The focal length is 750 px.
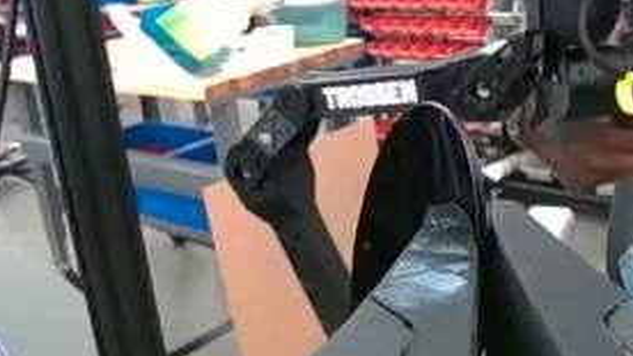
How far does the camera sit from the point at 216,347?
2752 mm

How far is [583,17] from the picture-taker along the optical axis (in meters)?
0.513

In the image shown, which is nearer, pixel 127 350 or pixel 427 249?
pixel 427 249

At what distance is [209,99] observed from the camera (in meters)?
2.194

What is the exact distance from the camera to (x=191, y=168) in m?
2.562

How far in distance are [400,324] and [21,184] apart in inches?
168.02

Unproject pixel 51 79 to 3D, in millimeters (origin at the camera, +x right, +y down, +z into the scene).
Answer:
(-156, -59, 458)

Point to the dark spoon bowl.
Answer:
[418,196]

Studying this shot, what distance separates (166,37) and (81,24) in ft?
6.251

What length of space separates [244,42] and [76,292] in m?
1.510

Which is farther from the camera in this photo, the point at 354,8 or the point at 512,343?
the point at 354,8

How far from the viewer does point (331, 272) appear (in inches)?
32.33

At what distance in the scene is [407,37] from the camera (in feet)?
10.992

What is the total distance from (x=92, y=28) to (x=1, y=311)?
0.804m

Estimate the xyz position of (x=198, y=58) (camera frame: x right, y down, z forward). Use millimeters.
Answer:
(-350, -363, 2276)

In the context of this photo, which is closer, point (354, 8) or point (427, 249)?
point (427, 249)

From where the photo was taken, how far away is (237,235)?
2.196 m

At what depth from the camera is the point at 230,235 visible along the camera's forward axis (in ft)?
7.174
